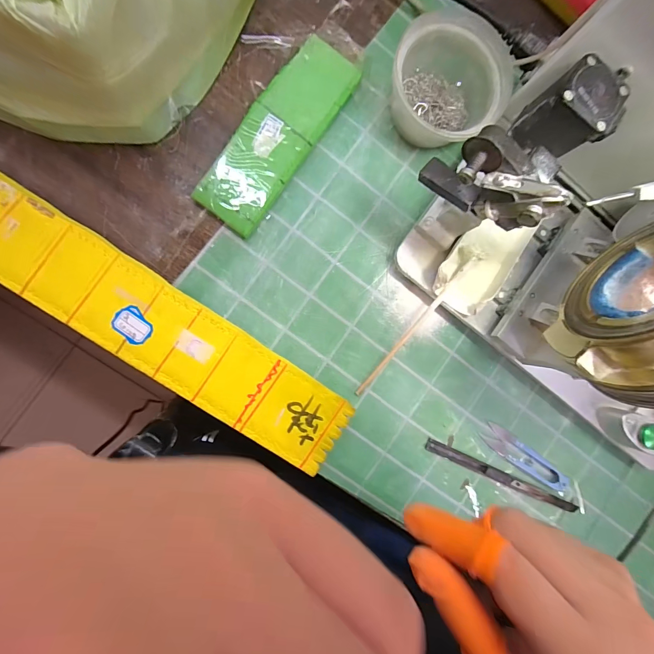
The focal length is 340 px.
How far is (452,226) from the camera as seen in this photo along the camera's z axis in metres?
0.287

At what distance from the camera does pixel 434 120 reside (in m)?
0.304

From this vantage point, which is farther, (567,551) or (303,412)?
(303,412)

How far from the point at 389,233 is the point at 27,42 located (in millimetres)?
271

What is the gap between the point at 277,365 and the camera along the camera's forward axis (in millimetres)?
281

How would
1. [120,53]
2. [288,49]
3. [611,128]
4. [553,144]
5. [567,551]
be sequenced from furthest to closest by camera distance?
[288,49], [553,144], [611,128], [120,53], [567,551]

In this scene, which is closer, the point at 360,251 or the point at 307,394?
the point at 307,394

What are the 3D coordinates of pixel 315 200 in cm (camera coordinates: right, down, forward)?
(-1.1, -11.4, 30.9)

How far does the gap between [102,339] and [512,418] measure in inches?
14.77

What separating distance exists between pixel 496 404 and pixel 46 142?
0.455m

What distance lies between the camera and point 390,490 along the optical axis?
326 millimetres

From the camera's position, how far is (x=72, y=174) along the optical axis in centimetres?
27.2

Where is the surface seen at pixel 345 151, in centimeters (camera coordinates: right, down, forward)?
(1.6, -16.1, 31.5)

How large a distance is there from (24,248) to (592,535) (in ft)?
1.898

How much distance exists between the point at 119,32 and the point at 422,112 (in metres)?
0.231

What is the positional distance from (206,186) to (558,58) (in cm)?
28.3

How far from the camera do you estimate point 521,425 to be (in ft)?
1.141

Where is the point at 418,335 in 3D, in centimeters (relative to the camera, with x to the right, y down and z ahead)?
(8.7, 0.8, 32.8)

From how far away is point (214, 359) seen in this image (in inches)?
10.65

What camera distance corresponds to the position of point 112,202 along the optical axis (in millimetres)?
278

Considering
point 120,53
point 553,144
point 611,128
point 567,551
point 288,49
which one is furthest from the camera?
point 288,49

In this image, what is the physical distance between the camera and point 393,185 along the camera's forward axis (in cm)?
32.5

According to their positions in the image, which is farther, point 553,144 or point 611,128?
point 553,144
